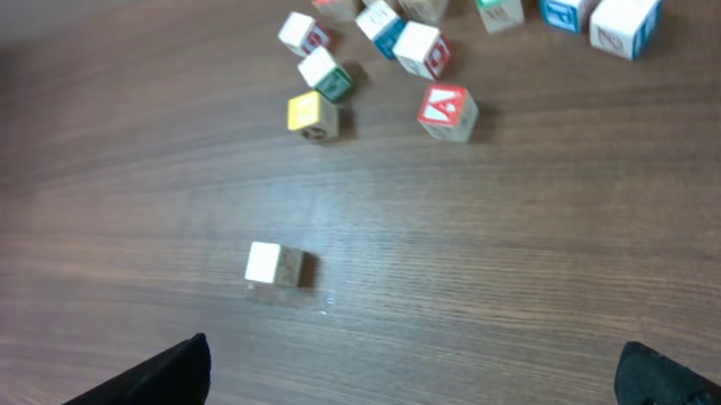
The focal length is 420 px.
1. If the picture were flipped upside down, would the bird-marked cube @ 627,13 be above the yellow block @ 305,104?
No
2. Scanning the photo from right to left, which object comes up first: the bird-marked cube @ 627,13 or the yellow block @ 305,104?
The bird-marked cube
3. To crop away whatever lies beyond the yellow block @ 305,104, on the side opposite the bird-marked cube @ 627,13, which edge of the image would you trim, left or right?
Left
